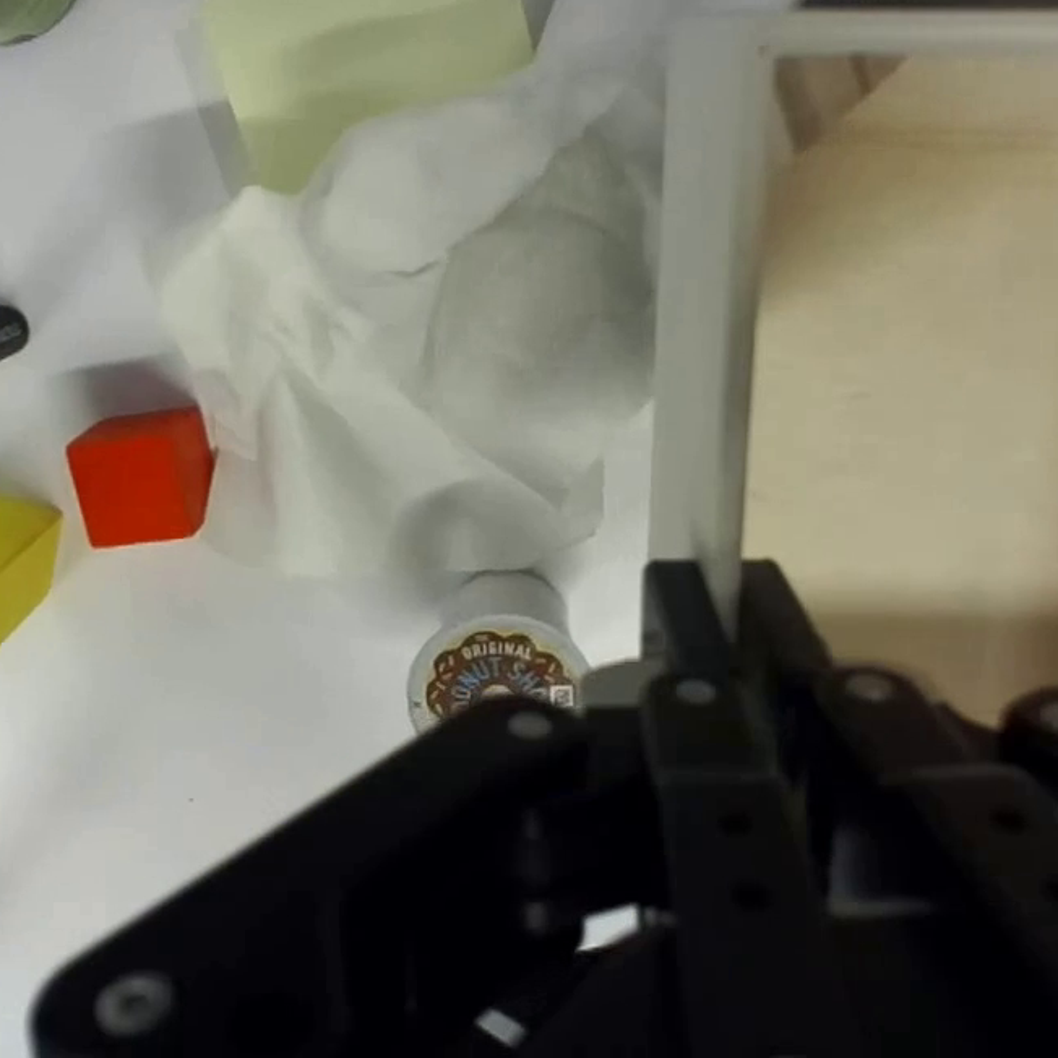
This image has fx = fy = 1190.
open gripper how much for the red block in cm? Roughly is fine. 4 centimeters wide.
